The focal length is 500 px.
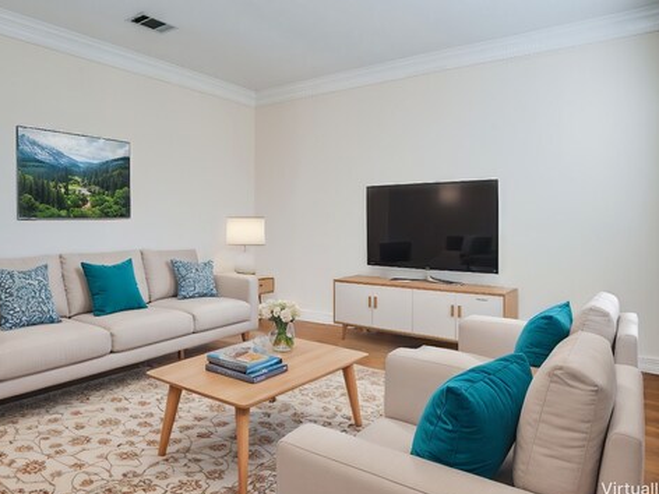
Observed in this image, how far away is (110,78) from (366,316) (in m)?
3.26

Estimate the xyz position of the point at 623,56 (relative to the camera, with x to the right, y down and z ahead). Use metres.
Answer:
(2.28, -1.49, 3.90)

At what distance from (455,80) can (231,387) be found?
3.60m

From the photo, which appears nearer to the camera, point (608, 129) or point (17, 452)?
point (17, 452)

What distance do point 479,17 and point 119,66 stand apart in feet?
10.5

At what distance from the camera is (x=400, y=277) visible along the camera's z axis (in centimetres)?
502

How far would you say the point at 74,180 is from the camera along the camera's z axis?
13.8ft

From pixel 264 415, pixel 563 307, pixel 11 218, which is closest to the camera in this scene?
pixel 563 307

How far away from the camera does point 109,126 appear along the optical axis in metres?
4.47

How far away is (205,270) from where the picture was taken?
4624 mm

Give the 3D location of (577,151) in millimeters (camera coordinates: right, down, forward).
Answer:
(2028, -788, 4119)

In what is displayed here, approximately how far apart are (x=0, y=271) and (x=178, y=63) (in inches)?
103

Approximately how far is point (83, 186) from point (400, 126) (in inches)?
120

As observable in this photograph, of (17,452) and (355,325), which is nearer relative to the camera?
(17,452)

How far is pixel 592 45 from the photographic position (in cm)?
401

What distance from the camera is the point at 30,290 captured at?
3.37 metres

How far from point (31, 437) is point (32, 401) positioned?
0.61 metres

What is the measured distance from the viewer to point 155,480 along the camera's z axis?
2.28 m

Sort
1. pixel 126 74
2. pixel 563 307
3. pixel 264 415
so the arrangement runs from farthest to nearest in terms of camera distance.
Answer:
pixel 126 74 > pixel 264 415 > pixel 563 307

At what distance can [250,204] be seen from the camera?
6.08m

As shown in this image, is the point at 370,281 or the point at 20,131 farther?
the point at 370,281

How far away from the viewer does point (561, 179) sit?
4.19 m

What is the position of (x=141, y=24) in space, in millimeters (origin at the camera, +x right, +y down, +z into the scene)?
(-1513, -1794, 3889)
